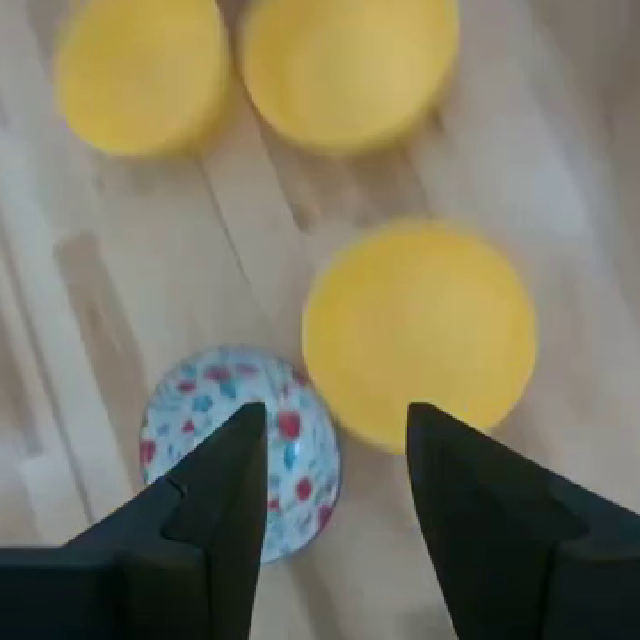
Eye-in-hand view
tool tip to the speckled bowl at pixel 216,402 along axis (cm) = 20.2
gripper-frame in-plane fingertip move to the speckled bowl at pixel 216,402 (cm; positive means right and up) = [-4.9, -10.4]
